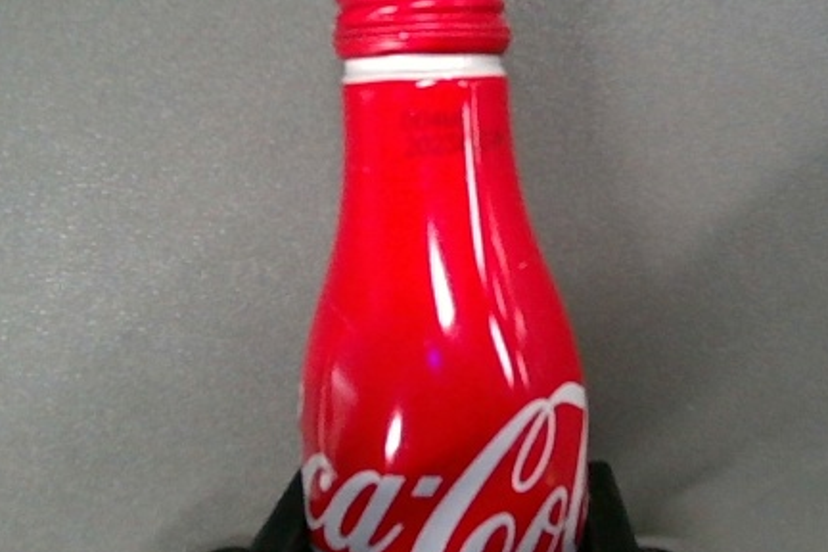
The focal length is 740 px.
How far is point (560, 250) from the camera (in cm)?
15.3
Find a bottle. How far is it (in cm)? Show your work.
Pixel: (443, 405)
Endpoints: (315, 319), (566, 319)
Apparent span = 566 - 315 = 251 px
Physical span ≈ 4.0 cm
Depth = focal length * physical span / apparent span = 740 * 4.0 / 251 = 11.8 cm
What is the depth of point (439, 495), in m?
0.109
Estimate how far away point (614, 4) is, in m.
0.143
